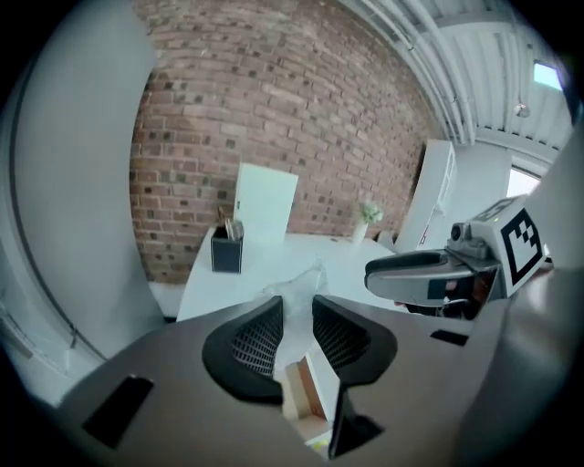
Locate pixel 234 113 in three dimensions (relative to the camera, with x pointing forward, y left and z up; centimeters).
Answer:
(46.2, 24.5, 51.8)

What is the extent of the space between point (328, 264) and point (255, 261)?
307mm

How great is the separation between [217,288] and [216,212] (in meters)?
0.417

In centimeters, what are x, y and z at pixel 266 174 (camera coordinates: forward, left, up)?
(51.8, 9.8, 23.1)

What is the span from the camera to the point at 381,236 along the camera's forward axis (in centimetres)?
118.9

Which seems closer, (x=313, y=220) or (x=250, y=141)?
(x=250, y=141)

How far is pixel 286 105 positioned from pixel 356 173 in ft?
1.947

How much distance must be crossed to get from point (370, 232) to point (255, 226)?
1037mm

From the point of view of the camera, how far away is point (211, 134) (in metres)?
0.468

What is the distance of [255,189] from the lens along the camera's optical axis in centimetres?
52.5

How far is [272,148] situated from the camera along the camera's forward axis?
59.2 cm

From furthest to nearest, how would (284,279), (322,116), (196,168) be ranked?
(322,116), (196,168), (284,279)

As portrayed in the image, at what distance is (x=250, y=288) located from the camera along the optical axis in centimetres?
36.7

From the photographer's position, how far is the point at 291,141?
0.609 metres

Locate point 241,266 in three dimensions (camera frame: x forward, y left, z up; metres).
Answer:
(0.404, 0.155, -0.105)

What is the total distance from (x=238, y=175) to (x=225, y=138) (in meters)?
0.212

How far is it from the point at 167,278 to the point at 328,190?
111.5 centimetres

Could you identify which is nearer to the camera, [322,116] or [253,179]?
[253,179]

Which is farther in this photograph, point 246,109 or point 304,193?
point 304,193

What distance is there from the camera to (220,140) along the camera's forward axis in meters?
0.496

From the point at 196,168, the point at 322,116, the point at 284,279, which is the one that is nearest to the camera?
the point at 284,279

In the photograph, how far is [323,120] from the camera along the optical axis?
1.992 feet

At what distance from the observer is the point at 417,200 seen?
3.665 ft
